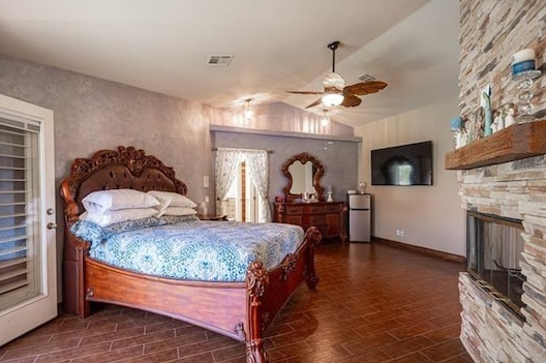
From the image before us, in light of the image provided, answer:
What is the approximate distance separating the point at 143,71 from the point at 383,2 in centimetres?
269

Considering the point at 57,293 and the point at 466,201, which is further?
the point at 57,293

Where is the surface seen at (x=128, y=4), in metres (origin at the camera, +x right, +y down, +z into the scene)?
(-1.13, -1.38, 2.31)

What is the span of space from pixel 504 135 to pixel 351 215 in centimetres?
527

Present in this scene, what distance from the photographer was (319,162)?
6769 mm

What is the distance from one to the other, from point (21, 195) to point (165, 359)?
79.3 inches

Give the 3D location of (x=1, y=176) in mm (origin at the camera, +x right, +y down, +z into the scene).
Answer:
(-2389, -43, 2483)

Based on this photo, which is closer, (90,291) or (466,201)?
(466,201)

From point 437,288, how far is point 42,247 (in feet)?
14.2

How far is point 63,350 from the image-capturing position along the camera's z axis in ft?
7.14

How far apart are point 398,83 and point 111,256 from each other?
465cm

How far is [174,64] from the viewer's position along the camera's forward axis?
11.3 ft

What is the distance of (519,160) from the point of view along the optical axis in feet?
5.22

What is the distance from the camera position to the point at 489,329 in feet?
6.31

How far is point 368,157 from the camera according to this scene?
685 cm

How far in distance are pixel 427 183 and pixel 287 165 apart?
2656mm

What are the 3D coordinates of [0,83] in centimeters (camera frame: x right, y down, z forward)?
(-265, -95, 278)

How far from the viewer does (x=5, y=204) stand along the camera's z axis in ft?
8.02

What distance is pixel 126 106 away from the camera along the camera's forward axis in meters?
3.84

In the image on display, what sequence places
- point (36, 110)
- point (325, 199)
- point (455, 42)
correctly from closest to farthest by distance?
point (36, 110) → point (455, 42) → point (325, 199)

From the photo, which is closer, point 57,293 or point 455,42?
point 57,293

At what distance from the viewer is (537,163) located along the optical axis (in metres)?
1.43

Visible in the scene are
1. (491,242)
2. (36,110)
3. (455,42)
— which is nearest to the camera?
(491,242)
